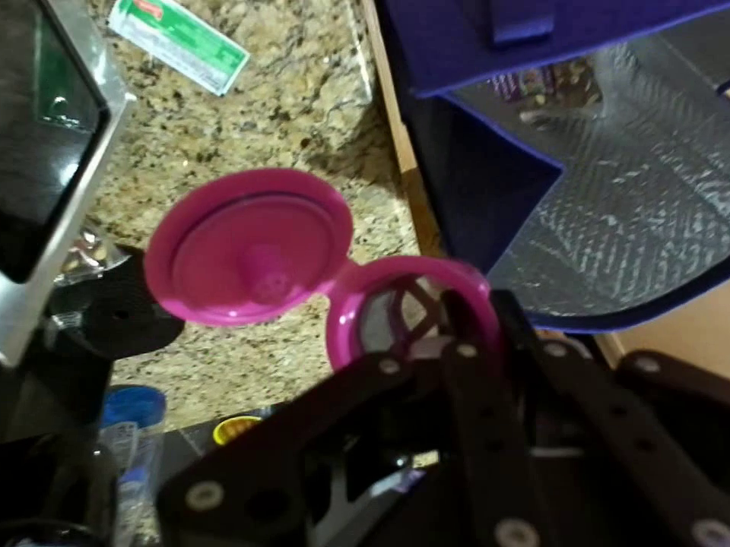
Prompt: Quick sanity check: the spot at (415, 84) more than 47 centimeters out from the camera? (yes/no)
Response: no

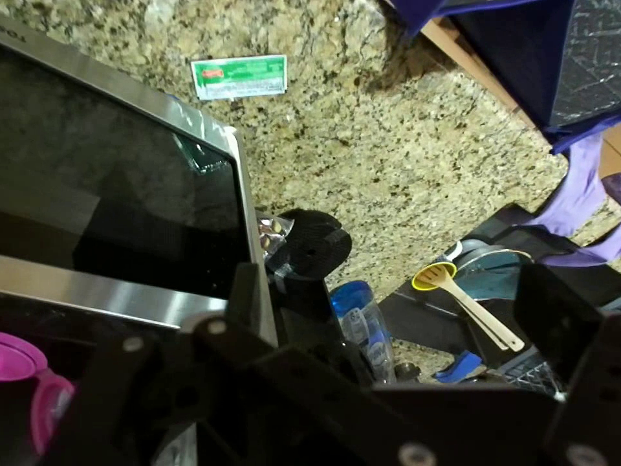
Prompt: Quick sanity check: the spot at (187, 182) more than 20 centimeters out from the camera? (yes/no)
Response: yes

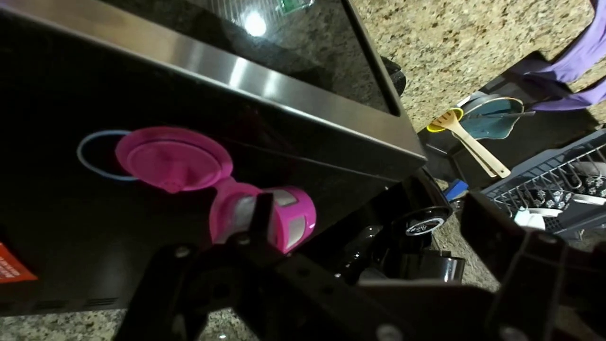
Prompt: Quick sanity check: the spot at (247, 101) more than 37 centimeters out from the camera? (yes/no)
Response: no

